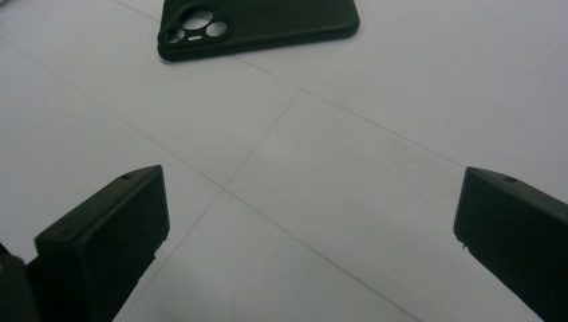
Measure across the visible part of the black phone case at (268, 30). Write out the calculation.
Actual size ≈ 15.9 cm
Edge pixels: (161, 30), (357, 30)
Size in the image = 357 - 161 = 196 px
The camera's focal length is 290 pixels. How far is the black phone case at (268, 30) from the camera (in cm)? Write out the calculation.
Distance from the camera = focal length · actual size / size in the image = 290 · 15.9 / 196 = 23.5 cm
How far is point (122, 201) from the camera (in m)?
0.07
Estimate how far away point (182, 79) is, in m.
0.23
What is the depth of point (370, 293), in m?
0.15
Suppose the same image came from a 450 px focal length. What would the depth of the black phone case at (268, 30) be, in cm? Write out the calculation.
Distance from the camera = focal length · actual size / size in the image = 450 · 15.9 / 196 = 36.5 cm
